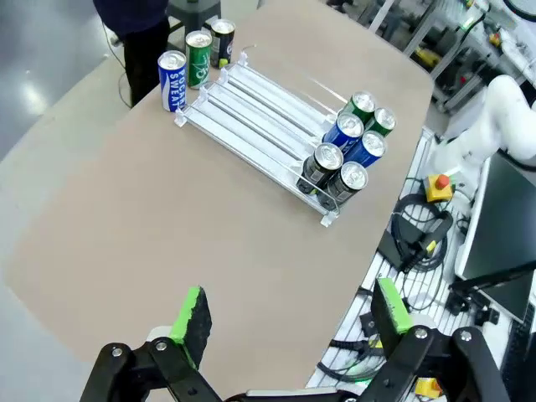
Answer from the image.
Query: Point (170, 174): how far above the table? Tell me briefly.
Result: It's 0.000 m up.
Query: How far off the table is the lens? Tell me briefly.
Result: The camera is at 0.538 m.
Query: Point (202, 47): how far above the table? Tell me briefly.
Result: Its height is 0.128 m.
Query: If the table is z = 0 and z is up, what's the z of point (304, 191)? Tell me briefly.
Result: It's 0.019 m up.
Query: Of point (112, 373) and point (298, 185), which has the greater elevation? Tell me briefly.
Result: Point (112, 373) is higher.
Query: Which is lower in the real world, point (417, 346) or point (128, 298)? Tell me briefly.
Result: It's point (128, 298).
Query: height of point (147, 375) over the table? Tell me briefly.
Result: It's 0.423 m up.
